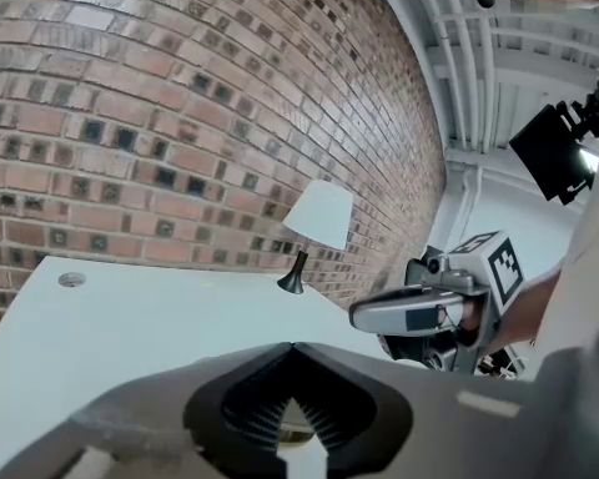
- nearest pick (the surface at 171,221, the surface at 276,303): The surface at 171,221.
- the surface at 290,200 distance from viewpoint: 634 mm.
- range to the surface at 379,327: 155 mm.
